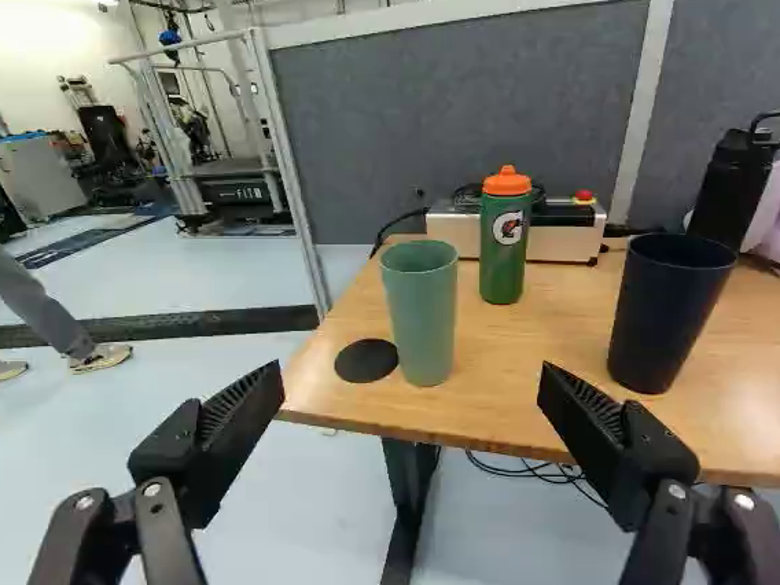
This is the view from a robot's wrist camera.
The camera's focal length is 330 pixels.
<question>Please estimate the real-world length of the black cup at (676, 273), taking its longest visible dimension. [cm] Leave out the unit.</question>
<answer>17.9</answer>
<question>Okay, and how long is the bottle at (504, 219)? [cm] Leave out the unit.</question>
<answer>21.3</answer>
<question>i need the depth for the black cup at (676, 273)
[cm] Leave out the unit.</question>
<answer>29.3</answer>
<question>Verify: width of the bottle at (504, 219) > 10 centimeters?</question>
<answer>nope</answer>
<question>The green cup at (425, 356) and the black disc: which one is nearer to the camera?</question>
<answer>green cup</answer>
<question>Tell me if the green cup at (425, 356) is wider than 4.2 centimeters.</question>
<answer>yep</answer>
